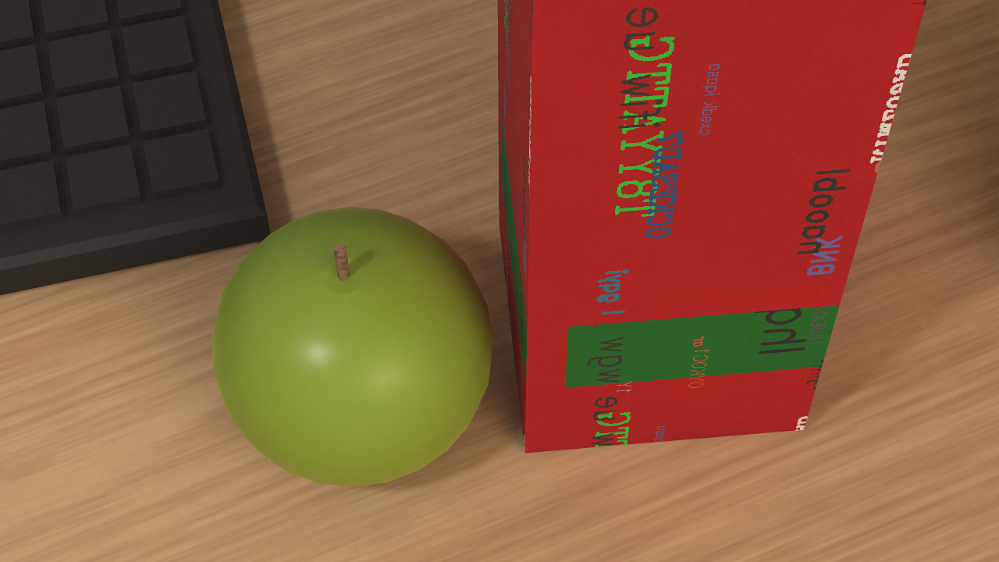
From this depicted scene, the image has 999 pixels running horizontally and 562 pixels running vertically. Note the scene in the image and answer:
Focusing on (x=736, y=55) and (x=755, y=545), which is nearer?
(x=736, y=55)

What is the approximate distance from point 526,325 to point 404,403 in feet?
0.098

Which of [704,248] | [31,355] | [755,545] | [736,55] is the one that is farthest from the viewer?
[31,355]

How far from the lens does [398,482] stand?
1.352 ft

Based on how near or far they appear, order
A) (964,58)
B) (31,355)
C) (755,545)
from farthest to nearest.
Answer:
(964,58) → (31,355) → (755,545)

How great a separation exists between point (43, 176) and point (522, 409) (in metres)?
0.130

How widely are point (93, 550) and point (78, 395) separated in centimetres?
4.0

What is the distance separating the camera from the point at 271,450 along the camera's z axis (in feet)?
1.262

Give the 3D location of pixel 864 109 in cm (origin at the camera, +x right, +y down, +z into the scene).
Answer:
(6.4, -3.0, 31.9)

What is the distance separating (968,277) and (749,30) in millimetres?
166

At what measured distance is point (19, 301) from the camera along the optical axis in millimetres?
439

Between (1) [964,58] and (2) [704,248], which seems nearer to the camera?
(2) [704,248]

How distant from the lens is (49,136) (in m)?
0.446

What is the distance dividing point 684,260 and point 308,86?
0.156 metres

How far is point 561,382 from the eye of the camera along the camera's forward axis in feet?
1.279

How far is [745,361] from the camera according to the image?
1.277 feet

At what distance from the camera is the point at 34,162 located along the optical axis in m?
0.445

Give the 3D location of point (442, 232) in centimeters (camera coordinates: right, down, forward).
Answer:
(-1.4, -1.2, 45.0)

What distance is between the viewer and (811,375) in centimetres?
39.7

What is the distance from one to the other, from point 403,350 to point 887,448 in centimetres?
12.0

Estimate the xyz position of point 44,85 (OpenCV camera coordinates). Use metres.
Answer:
(-0.115, -0.049, 0.458)

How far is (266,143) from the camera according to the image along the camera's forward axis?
0.465 metres
